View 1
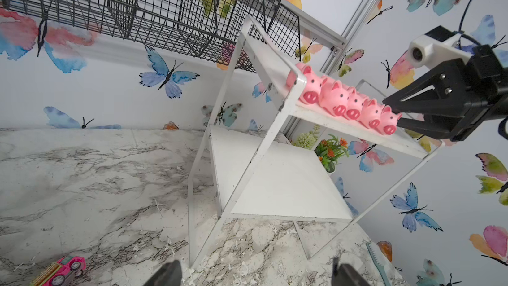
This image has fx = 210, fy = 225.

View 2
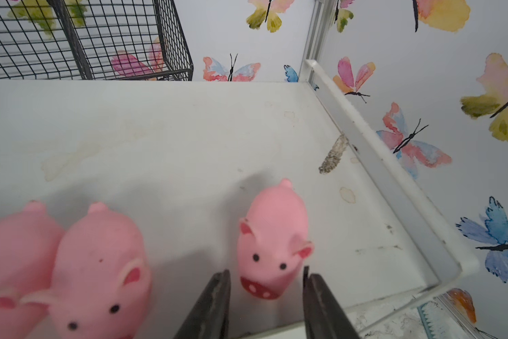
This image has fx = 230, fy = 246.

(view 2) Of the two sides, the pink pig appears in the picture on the left.
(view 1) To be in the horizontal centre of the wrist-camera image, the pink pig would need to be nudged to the left.
